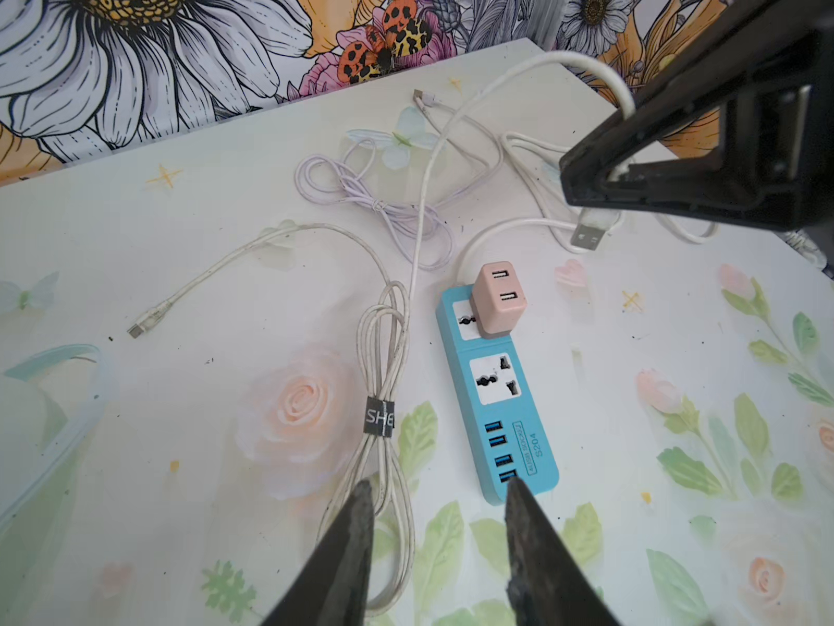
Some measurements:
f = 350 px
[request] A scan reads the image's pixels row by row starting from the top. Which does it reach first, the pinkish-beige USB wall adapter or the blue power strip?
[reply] the pinkish-beige USB wall adapter
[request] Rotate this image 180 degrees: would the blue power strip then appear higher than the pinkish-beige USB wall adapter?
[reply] yes
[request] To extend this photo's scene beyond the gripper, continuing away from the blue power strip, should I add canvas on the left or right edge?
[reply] left
